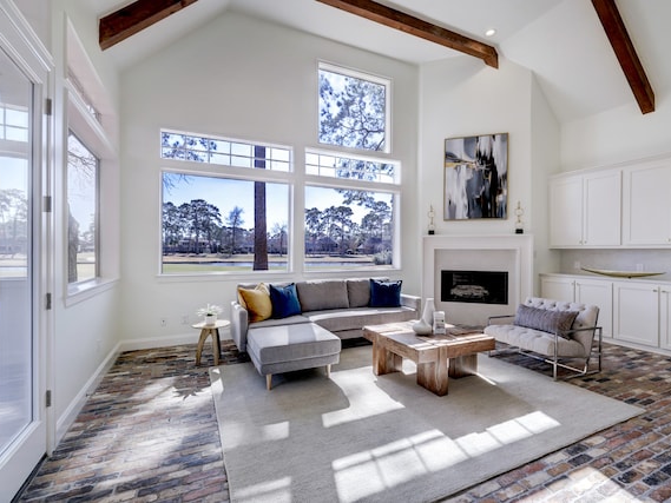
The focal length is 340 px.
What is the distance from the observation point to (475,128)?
5.73 meters

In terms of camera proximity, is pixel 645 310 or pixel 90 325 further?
pixel 645 310

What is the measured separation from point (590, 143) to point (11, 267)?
23.1 feet

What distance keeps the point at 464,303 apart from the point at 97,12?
237 inches

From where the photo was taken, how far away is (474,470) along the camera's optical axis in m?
1.98

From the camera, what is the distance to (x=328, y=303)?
4.80 meters

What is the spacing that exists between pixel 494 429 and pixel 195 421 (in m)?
2.22

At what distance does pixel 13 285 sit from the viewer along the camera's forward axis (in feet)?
6.18

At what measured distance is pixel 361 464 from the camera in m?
2.06

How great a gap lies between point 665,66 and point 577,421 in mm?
4812

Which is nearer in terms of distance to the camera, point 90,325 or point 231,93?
point 90,325

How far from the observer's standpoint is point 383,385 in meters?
3.24

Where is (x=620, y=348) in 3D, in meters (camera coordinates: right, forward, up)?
(3.76, 4.45, -1.27)

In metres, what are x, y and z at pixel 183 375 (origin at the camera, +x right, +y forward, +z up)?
(-1.56, 3.53, -1.27)

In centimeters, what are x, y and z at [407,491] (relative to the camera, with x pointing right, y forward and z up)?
(39, 182, -129)

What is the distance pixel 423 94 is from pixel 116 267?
5.57m

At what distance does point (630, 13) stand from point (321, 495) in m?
6.10

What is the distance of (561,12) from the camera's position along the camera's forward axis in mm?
4571

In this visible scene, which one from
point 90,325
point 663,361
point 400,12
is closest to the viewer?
point 90,325

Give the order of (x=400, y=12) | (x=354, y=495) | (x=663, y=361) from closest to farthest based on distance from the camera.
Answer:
1. (x=354, y=495)
2. (x=663, y=361)
3. (x=400, y=12)

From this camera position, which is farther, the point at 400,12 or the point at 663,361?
the point at 400,12

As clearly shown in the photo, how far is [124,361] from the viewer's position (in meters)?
3.92

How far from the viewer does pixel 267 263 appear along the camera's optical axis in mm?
5244
